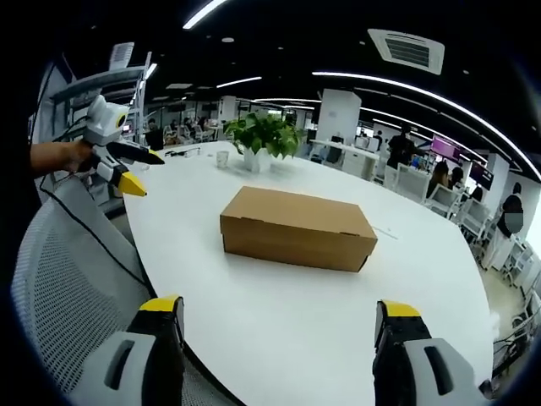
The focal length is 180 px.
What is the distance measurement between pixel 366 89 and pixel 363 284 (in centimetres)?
576.2

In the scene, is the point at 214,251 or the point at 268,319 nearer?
the point at 268,319

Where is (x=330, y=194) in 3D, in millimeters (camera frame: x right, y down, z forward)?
(216, -97, 725)

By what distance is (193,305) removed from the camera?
23.6 cm

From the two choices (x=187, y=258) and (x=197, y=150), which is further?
(x=197, y=150)

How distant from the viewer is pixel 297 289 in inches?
11.72

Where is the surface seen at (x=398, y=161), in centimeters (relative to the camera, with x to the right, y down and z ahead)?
(184.4, -85.2, 220.9)

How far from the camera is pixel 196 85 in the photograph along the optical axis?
4.543 metres

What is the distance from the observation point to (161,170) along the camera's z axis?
0.803 meters

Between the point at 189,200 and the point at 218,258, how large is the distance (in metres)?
0.297

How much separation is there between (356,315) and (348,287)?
0.066 m

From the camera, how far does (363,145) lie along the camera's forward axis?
483.3 centimetres

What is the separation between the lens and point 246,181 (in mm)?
738

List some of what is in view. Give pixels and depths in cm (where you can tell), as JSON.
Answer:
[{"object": "shoe box", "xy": [297, 227], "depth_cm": 30.4}, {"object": "grey mesh chair", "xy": [68, 280]}]

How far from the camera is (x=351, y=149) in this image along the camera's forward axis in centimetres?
307.8

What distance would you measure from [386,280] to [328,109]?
5890 millimetres

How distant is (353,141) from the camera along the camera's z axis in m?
4.990

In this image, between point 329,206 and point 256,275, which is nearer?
point 256,275
